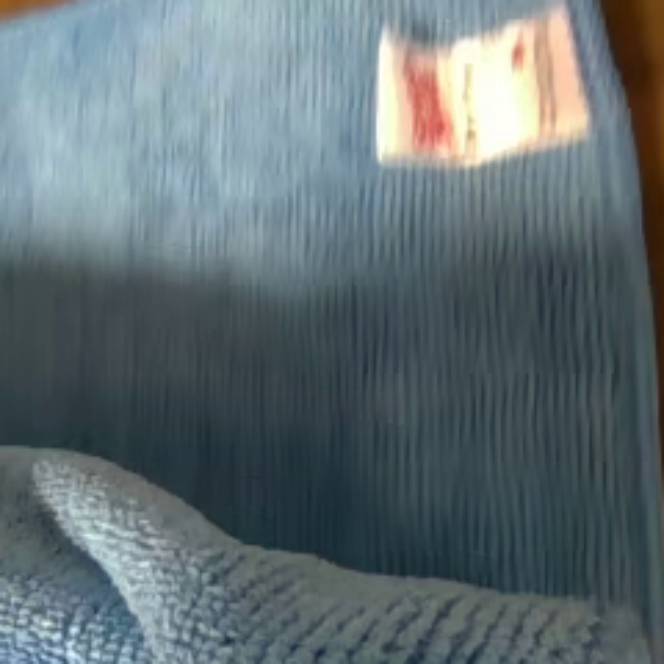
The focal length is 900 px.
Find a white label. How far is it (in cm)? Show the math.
Location: (480, 98)
Edges: (378, 105), (576, 77)
Apparent size = sqrt((576 - 378)^2 + (105 - 77)^2) = 200 px
True size: about 3.4 cm
Depth = focal length * true size / apparent size = 900 * 3.4 / 200 = 15.3 cm
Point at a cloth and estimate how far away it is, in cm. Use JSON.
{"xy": [164, 374], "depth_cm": 18.8}
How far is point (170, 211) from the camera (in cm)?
18.7
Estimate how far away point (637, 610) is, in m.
0.143
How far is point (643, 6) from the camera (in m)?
0.145
